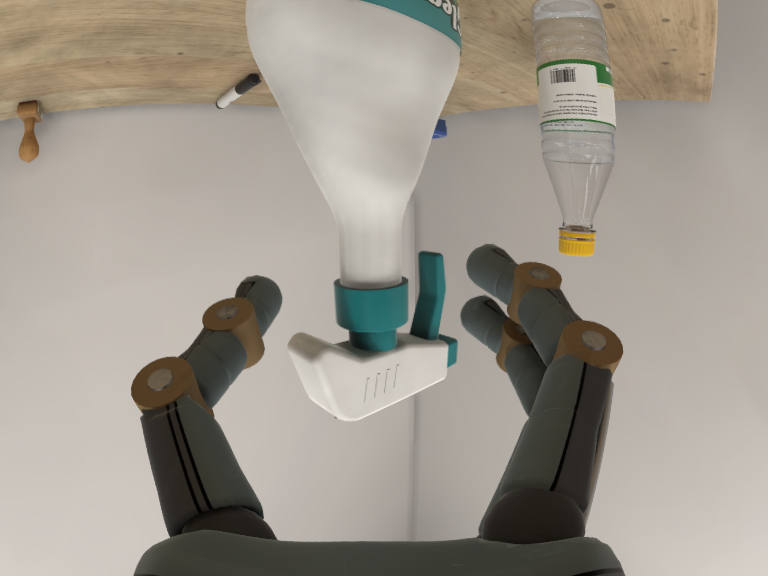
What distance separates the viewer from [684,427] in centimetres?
50.4

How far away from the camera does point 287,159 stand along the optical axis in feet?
2.139

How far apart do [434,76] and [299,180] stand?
58.6 cm

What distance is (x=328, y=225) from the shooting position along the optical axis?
2.444 ft

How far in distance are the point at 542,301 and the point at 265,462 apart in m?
0.800

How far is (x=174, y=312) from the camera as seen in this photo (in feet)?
1.813

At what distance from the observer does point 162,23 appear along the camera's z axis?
22.1cm

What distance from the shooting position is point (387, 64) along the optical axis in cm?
11.7

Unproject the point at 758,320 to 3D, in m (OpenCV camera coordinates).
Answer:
(0.621, 0.054, 0.387)

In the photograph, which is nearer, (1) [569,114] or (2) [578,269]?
(1) [569,114]

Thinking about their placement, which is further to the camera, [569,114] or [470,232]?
[470,232]

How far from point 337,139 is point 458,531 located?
126.0 cm

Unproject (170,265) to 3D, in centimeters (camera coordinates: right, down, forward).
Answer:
(-35.0, -3.7, 53.7)

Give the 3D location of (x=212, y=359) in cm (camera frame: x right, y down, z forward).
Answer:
(-4.2, 1.8, 8.4)

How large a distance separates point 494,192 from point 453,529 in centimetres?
104.3

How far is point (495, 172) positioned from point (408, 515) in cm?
116.3

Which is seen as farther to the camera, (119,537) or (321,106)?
(119,537)

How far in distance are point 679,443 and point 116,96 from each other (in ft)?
3.620

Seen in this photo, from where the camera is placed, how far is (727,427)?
435 millimetres

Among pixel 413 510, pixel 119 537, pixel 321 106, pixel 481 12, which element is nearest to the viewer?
pixel 321 106

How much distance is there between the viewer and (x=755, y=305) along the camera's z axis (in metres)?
0.389

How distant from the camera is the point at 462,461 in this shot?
95.1cm

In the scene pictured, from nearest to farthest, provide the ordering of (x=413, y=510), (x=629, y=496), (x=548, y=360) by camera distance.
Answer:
(x=548, y=360), (x=629, y=496), (x=413, y=510)
